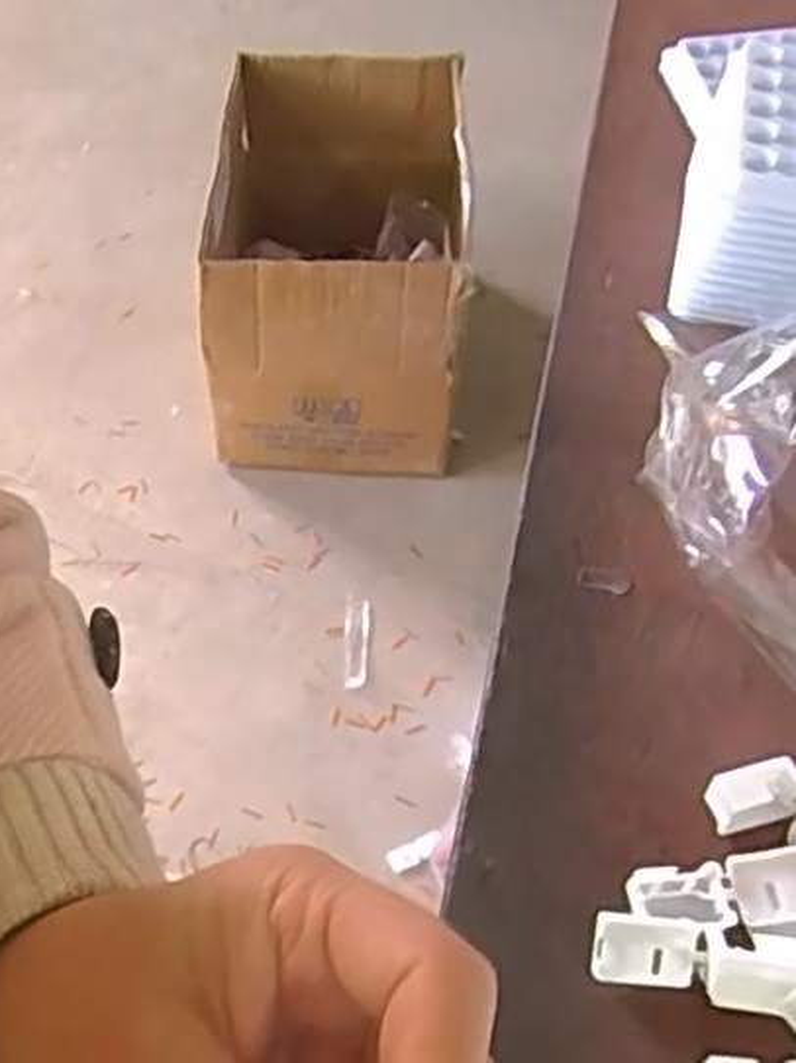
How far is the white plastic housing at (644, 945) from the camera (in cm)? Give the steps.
Edge pixels: (592, 945), (696, 959)
Actual size: about 3.0 cm
Size in pixels = sqrt((696 - 592)^2 + (959 - 945)^2) = 105 px
Focal length: about 1110 px
Depth = focal length * actual size / size in pixels = 1110 * 3.0 / 105 = 31.7 cm
